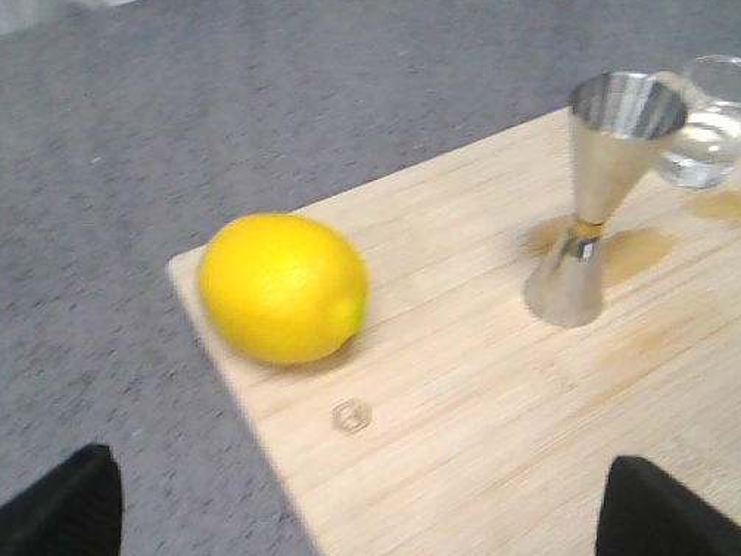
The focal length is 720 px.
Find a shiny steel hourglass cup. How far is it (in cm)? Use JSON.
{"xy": [628, 117], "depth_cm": 30.1}
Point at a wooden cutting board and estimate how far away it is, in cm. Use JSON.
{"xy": [439, 453], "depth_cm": 31.7}
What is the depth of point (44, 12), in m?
0.592
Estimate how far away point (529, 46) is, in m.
0.586
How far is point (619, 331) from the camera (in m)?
0.364
